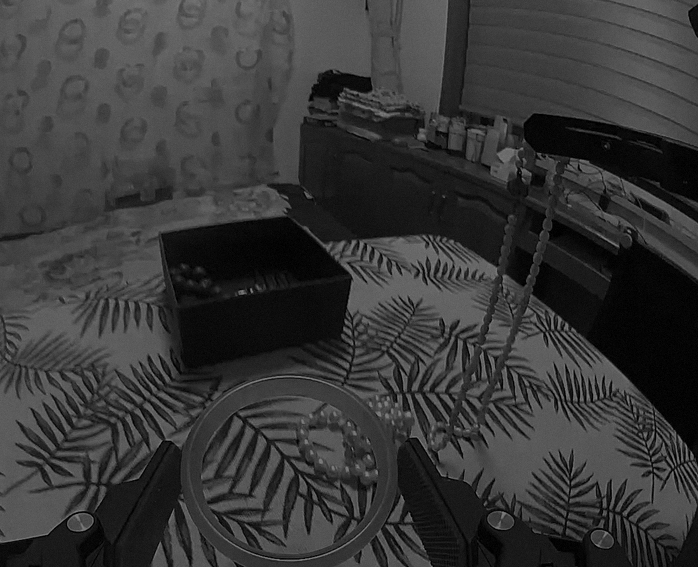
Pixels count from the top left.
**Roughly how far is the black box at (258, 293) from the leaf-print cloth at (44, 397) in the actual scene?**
17.6 centimeters

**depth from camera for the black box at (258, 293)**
24.4 centimeters

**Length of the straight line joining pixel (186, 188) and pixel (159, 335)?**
194.9 centimeters

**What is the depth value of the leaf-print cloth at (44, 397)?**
19.6 centimeters

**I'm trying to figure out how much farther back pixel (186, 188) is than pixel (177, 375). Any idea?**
173.0 centimeters

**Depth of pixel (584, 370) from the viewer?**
32.6 centimeters

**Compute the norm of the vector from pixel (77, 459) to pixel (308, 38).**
242.0 centimeters

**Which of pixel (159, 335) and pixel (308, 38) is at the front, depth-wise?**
pixel (159, 335)

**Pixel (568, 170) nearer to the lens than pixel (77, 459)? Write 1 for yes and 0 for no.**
0

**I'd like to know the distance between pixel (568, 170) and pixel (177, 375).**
170.4 centimeters

